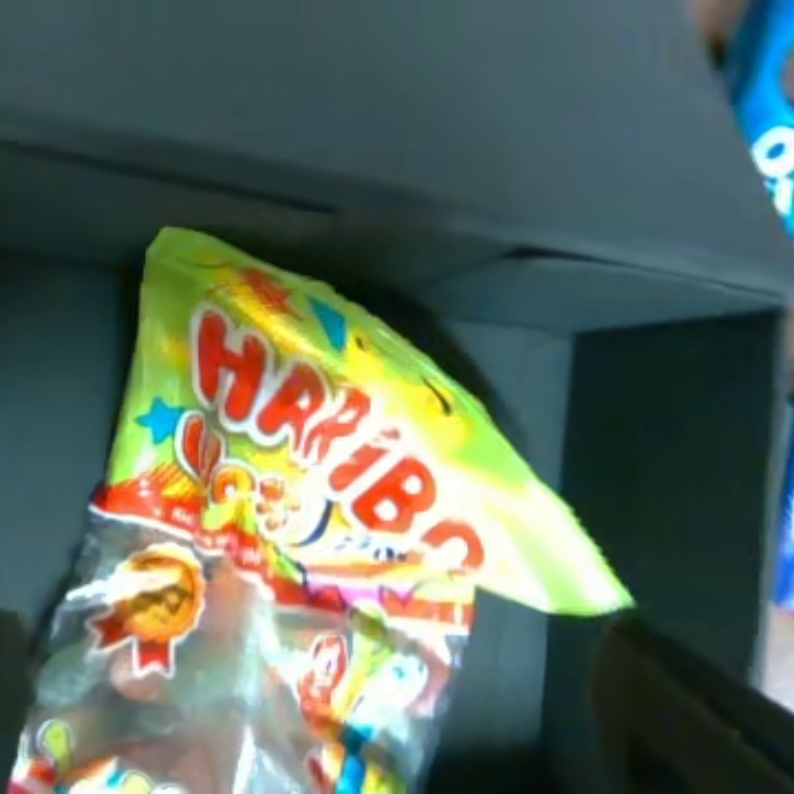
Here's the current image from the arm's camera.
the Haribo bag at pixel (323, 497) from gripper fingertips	7.9 cm
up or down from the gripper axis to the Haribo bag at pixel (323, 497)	down
